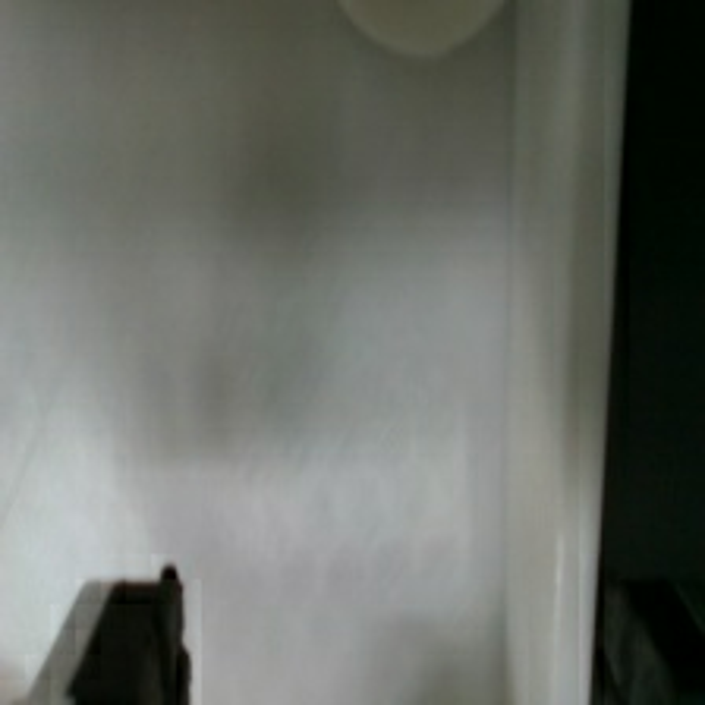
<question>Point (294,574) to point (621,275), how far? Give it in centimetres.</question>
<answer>7.6 centimetres</answer>
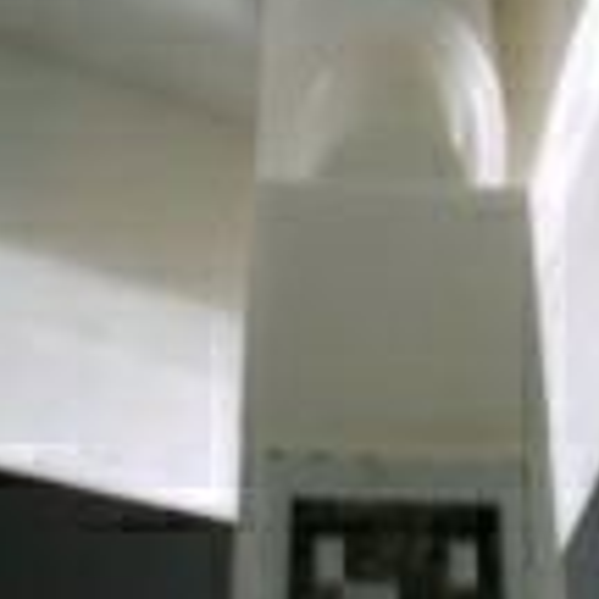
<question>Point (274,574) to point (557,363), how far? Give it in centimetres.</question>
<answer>7.1 centimetres</answer>
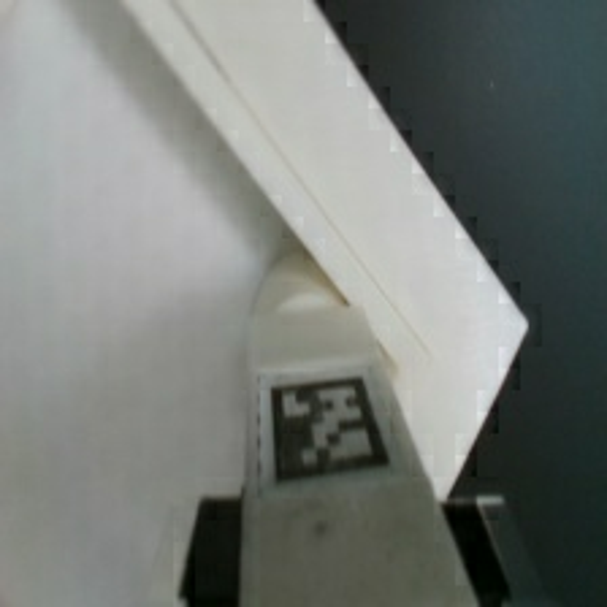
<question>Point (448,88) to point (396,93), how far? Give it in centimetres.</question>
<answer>1.7 centimetres</answer>
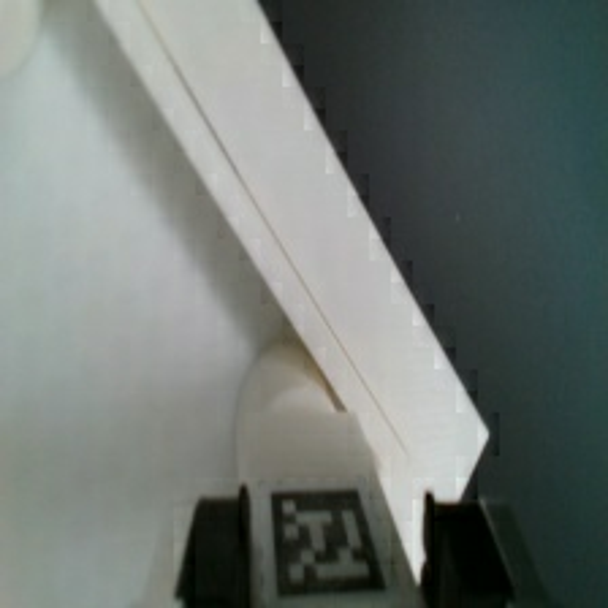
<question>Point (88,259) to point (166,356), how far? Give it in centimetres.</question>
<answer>2.8 centimetres</answer>
